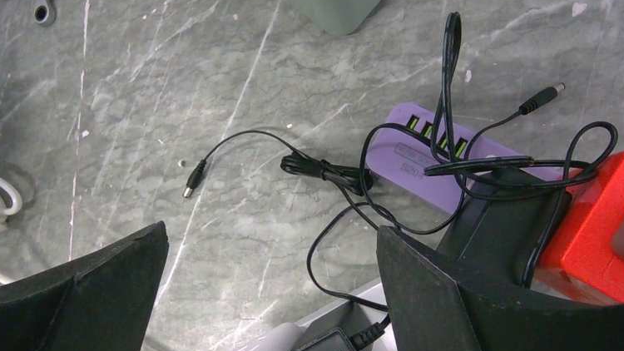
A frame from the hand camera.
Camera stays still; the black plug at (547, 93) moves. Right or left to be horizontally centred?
Left.

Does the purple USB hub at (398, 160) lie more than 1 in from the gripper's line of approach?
Yes.

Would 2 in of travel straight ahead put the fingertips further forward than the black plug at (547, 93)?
No.

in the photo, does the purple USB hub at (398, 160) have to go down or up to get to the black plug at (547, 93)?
Up.

